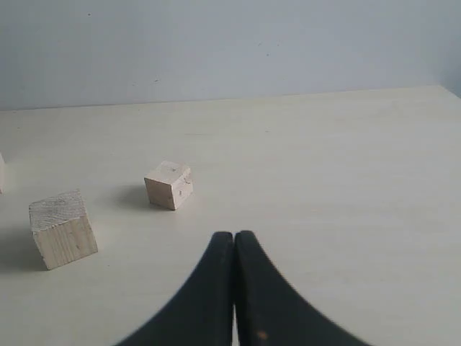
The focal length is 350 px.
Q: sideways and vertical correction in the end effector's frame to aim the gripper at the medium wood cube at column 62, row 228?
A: 15.8 centimetres to the left, 10.6 centimetres down
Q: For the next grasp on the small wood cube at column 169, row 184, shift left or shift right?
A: Left
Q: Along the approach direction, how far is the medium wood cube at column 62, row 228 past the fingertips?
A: Roughly 19.6 centimetres
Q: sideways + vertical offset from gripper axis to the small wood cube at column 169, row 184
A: 6.6 centimetres to the left, 9.3 centimetres down
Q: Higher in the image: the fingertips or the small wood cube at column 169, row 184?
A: The small wood cube at column 169, row 184
